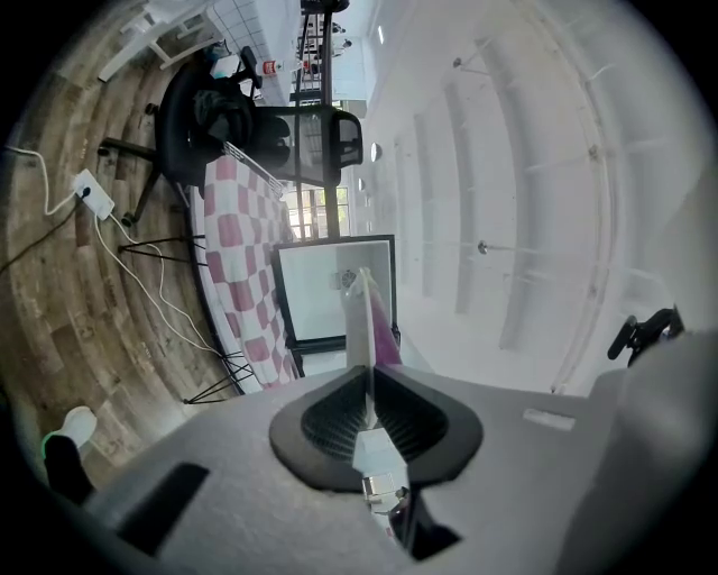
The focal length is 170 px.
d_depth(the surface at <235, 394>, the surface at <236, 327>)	69.3 centimeters
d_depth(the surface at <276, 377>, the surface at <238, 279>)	11.6 centimeters
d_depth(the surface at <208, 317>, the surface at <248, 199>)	56.7 centimeters
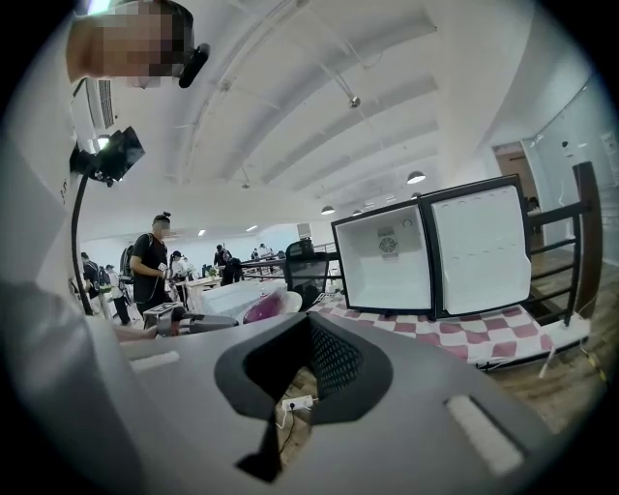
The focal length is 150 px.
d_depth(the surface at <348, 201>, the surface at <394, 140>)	247.5 centimeters
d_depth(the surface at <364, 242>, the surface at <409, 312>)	33.3 centimeters
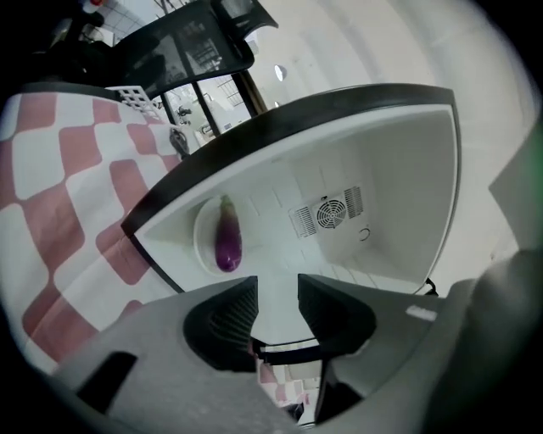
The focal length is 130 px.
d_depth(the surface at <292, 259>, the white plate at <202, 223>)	18.6 centimeters
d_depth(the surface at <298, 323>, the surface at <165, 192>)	18.9 centimeters
